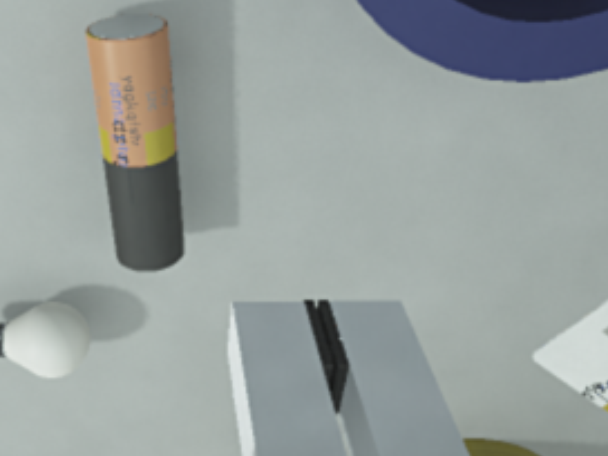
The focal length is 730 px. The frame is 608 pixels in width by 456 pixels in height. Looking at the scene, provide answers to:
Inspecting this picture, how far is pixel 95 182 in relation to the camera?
213 mm

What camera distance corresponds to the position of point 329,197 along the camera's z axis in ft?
0.73

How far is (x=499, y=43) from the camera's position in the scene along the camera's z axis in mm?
177

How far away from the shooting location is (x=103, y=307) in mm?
240

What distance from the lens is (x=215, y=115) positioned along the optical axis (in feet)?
0.67

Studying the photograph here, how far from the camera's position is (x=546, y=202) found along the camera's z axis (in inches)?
9.14

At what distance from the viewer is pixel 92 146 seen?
20.6cm

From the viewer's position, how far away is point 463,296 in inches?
9.82

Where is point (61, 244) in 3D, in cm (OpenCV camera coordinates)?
(-7.8, 0.5, 22.4)
